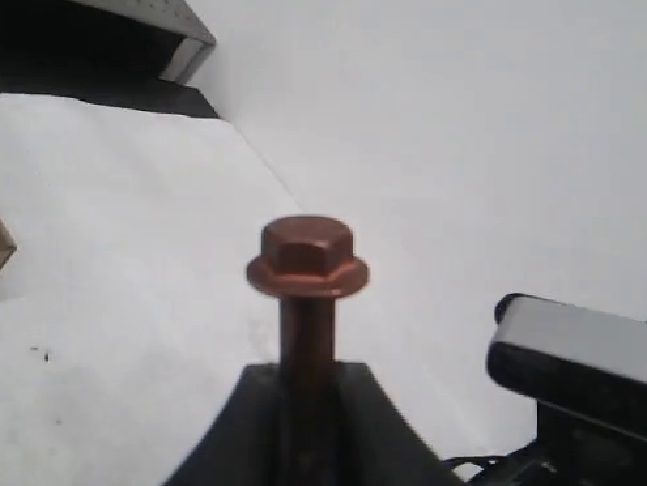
How much distance separates the camera from the copper bolt near 309,263? Measure in millimeters. Answer: 101 mm
How do pixel 564,47 and pixel 8,325 compare, which is closer to the camera? Answer: pixel 8,325
Measure how much further back pixel 375,212 is relative to pixel 518,8. Measure in millimeters. Answer: 110 mm
What's the camera depth reading for pixel 507,119? Measure in millimeters. Answer: 707 mm
Compute the depth of pixel 345,122 in camera coordinates. Measure in millimeters. Answer: 796 mm
Report the point-to-point distance between pixel 8,325 and the copper bolt near 309,263. Measure in millimeters. Answer: 375 mm
I want to know how far pixel 170,348 is from the camera. Measure in millimeters. Answer: 508 mm
How far apart are pixel 345,122 and pixel 564,47 in real space, point to point? Measure in millimeters. Answer: 255 mm
